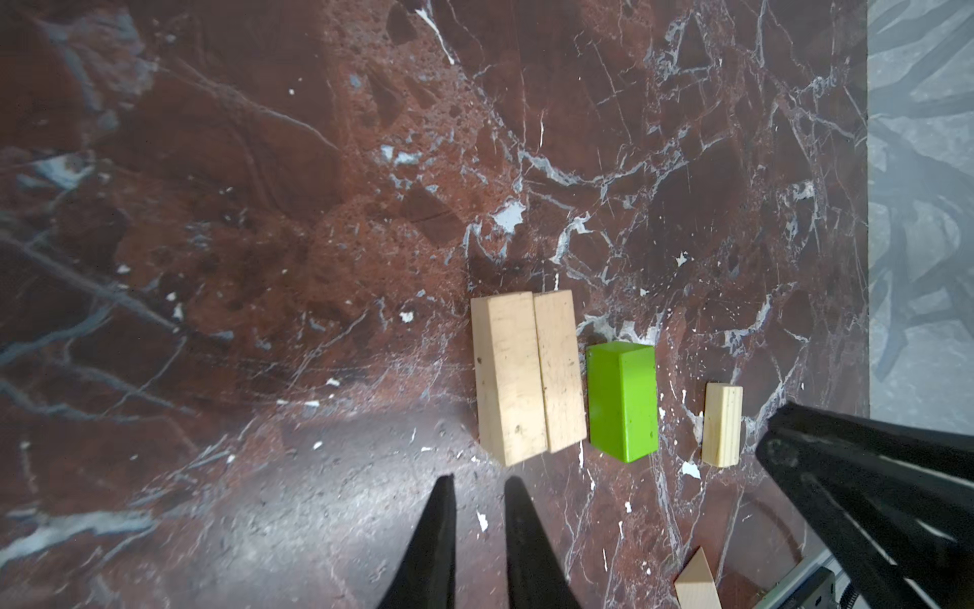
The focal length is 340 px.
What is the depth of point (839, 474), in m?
0.112
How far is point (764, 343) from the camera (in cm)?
32.9
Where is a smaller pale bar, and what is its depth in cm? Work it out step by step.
Position in the image: (722, 424)
Edges: (703, 424), (740, 426)
Apparent size = √((740 − 703)² + (426 − 424)²) = 37 px
True size ≈ 3.0 cm
Depth = focal length × true size ÷ apparent size = 340 × 3.0 ÷ 37 = 27.6 cm
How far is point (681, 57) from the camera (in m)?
0.264
